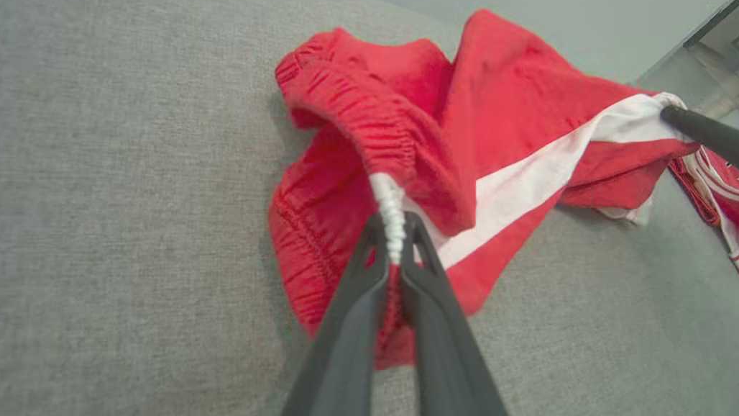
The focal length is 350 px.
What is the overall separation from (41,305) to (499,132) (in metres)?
0.227

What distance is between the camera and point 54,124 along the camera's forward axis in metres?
0.142

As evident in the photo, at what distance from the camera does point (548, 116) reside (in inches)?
8.97

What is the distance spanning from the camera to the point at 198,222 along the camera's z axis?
0.476 feet

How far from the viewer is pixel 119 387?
0.112m

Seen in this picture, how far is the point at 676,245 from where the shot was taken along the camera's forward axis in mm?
301

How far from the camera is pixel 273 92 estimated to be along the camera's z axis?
0.197 meters

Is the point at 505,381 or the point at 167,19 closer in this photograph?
the point at 505,381

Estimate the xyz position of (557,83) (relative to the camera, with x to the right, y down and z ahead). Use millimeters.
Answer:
(131, -87, 236)

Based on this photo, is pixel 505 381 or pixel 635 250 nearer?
pixel 505 381

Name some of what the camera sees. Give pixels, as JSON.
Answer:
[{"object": "elastic waistband", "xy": [355, 111]}]

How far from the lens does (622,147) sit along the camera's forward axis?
0.738 feet

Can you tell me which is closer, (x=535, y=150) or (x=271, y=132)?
(x=271, y=132)

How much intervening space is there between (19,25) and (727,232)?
587 millimetres

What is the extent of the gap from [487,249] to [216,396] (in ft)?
0.450

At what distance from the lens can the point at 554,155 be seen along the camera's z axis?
21.0 cm

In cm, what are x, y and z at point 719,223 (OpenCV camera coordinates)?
(37.8, 1.7, 35.1)

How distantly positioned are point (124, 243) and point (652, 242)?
36.5cm
